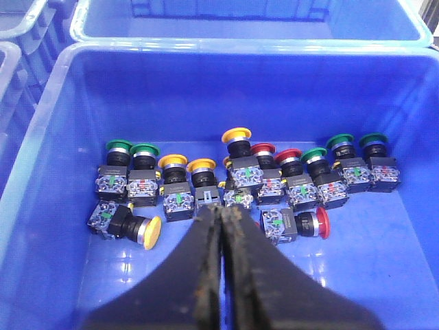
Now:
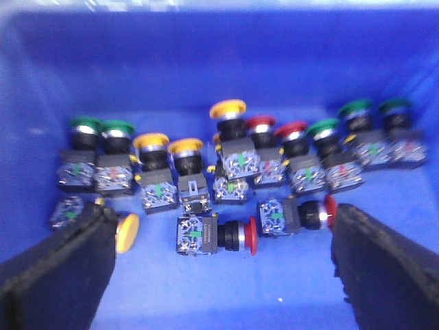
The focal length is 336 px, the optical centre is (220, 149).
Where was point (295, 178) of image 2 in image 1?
[292, 193]
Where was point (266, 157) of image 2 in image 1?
[267, 176]
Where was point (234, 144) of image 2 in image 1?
[242, 160]
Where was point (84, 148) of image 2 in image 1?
[118, 164]
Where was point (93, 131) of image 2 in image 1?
[126, 151]
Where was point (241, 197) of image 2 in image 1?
[247, 207]
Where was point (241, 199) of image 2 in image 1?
[247, 208]
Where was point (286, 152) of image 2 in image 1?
[283, 173]
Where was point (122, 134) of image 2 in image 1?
[149, 154]
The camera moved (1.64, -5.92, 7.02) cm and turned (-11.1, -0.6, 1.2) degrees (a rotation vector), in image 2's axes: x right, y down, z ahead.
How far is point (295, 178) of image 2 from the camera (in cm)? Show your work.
Match in image 1: (292, 193)
Lens distortion: small
With the camera's turn undone = (292, 193) rotated by (11.1, 0.6, -1.2) degrees = (295, 126)
Parallax in y = 126 − 178 = -52 px
Pixels from centre = 126 − 149 = -23 px
Depth = (focal length × move down − pixels from centre × move ahead) / parallax = (336 × (-5.92) − (-23) × 7.02) / (-52) = (-1989.12 − (-161.46)) / (-52) = -1827.66 / (-52) = 35.1 cm
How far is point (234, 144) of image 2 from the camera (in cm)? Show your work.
Match in image 1: (242, 160)
Lens distortion: small
With the camera's turn undone = (242, 160) rotated by (11.1, 0.6, -1.2) degrees = (245, 94)
Parallax in y = 94 − 144 = -50 px
Pixels from centre = 94 − 149 = -55 px
Depth = (focal length × move down − pixels from centre × move ahead) / parallax = (336 × (-5.92) − (-55) × 7.02) / (-50) = (-1989.12 − (-386.1)) / (-50) = -1603.02 / (-50) = 32.1 cm
